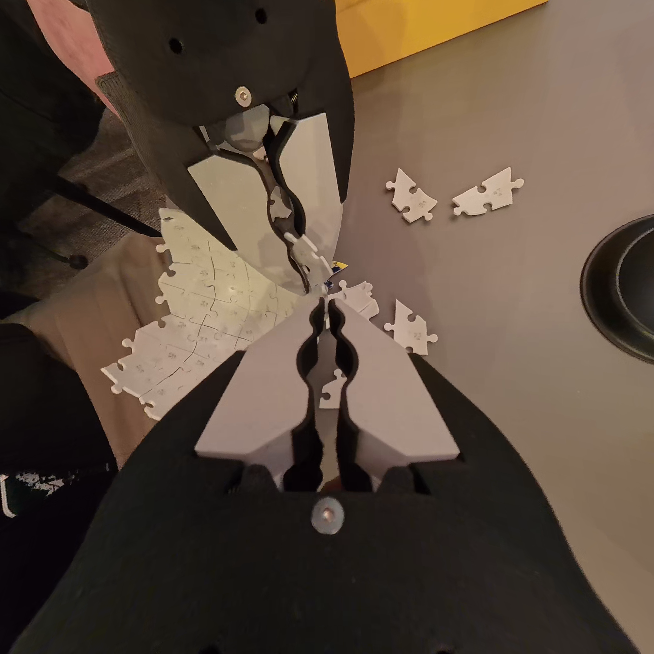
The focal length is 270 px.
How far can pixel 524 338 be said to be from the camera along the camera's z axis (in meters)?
0.174

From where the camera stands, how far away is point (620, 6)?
184 mm

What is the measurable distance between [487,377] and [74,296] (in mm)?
409

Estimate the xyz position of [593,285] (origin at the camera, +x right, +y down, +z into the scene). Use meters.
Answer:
(0.159, -0.024, 0.163)

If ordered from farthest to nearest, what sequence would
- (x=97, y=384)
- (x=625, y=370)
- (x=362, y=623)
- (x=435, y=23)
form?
(x=97, y=384), (x=435, y=23), (x=625, y=370), (x=362, y=623)

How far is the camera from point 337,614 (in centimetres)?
3.9

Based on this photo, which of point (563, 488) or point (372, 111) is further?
point (372, 111)

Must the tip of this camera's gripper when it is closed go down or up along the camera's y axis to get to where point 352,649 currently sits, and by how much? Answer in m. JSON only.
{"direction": "down", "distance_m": 0.058}

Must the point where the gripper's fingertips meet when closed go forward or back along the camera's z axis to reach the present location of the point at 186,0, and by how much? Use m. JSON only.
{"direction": "back", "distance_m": 0.067}

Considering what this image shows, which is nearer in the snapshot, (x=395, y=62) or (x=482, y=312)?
(x=482, y=312)

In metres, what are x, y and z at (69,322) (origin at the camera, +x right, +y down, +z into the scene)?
(-0.275, -0.005, 0.293)

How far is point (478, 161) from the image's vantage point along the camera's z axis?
0.197 metres

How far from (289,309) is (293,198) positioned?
86 mm

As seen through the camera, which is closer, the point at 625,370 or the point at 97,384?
the point at 625,370

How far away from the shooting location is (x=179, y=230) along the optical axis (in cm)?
18.5

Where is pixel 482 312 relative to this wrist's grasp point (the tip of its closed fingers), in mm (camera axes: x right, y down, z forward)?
(103, 5, 31)

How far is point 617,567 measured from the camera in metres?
0.147

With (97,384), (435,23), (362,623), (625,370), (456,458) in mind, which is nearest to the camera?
(362,623)

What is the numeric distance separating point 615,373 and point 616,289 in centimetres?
4.9

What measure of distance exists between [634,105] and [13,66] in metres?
0.352

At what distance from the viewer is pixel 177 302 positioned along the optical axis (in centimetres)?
20.5

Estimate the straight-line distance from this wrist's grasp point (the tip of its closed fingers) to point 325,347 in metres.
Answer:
0.066

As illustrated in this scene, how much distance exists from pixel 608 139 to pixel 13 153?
37.4 centimetres

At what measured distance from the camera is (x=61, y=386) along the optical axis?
254 mm

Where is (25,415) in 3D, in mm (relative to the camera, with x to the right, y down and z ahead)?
(-237, 69, 215)

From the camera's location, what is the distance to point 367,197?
218 millimetres

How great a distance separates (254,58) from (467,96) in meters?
0.186
